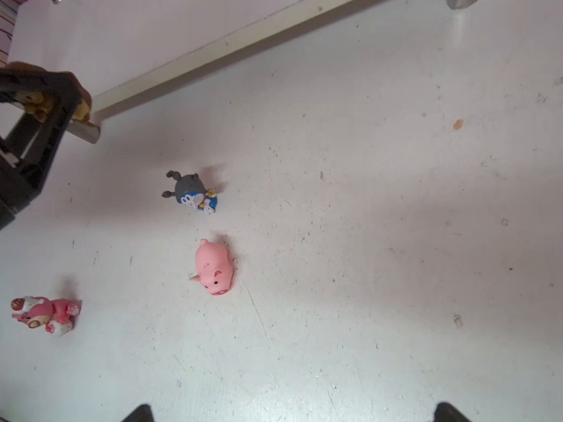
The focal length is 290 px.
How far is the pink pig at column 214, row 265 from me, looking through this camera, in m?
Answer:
around 0.275 m
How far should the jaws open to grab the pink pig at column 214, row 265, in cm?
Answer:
around 3.5 cm
